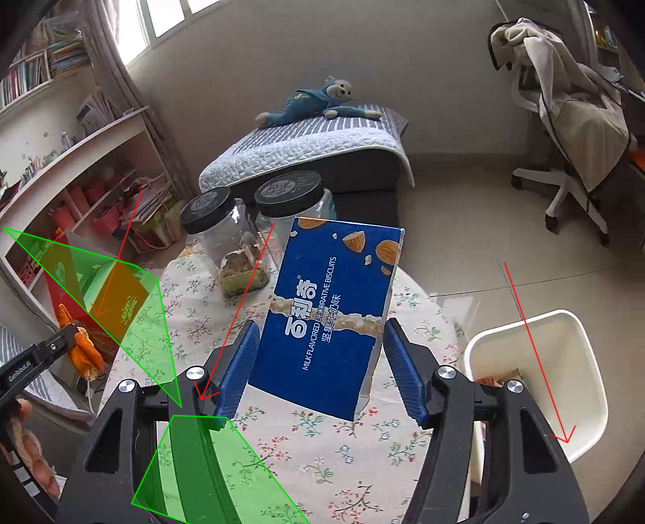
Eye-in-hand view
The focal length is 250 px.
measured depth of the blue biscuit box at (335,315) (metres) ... 0.110
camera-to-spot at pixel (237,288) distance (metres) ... 0.408
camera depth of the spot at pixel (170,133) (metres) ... 1.060
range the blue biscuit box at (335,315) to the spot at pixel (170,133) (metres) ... 1.483
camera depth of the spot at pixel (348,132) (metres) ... 0.536
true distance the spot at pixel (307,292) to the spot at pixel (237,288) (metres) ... 0.325
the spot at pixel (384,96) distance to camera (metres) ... 0.893
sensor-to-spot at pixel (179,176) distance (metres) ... 1.198
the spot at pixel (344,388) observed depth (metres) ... 0.099
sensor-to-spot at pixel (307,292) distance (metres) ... 0.115
